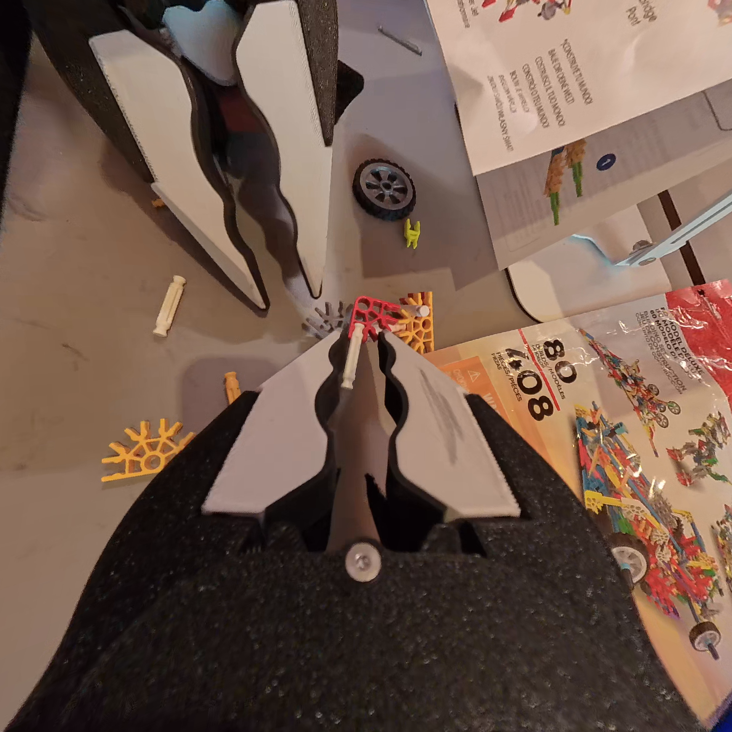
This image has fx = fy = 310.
farther from lens, point (636, 384) or point (332, 39): Point (636, 384).
camera-to-point (550, 679) distance: 4.0 cm.
distance to point (695, 271) minus distance to point (496, 326): 7.9 cm.
Euclidean point (636, 384)–point (589, 336): 4.9 cm.
distance between point (496, 326) and point (695, 271): 24.5 cm.
